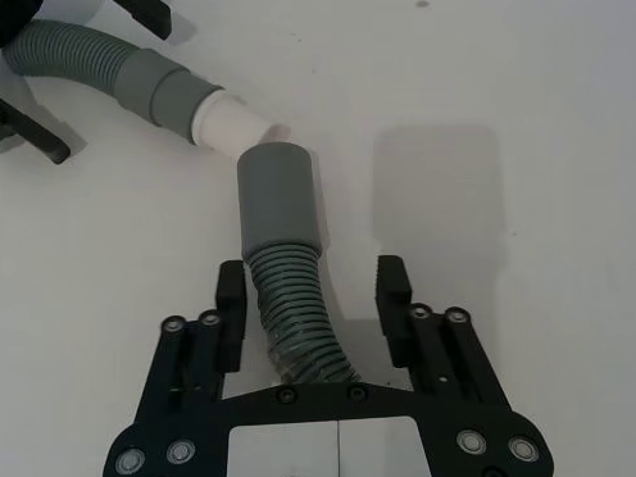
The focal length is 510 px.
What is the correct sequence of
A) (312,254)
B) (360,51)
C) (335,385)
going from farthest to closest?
(360,51)
(312,254)
(335,385)

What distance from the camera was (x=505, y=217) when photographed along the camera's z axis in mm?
181

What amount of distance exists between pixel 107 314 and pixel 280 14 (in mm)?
148

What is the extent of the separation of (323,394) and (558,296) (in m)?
0.095

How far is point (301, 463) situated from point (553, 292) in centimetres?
10.9

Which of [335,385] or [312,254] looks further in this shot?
[312,254]

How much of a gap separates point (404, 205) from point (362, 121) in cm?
4.0

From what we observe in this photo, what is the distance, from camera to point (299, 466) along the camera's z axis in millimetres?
103

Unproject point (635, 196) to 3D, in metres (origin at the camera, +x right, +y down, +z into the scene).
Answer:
(0.111, -0.015, 0.179)

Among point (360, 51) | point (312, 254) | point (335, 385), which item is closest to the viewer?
point (335, 385)

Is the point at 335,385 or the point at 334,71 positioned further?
the point at 334,71

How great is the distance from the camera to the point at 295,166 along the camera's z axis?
17.1 centimetres

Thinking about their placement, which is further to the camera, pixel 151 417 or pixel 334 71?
pixel 334 71

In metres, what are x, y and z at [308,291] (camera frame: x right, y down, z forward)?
(-0.003, 0.016, 0.159)

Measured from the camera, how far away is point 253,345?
0.584 ft

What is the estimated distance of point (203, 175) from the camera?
0.656 feet

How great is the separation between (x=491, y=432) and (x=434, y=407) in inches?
0.50

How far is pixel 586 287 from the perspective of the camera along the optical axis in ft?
0.561

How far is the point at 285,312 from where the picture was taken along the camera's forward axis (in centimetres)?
15.9

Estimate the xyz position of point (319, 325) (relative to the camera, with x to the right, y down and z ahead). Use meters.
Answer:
(0.000, 0.027, 0.158)

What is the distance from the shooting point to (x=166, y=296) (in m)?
0.184

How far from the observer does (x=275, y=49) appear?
0.215 m

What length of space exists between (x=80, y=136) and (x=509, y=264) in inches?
7.10
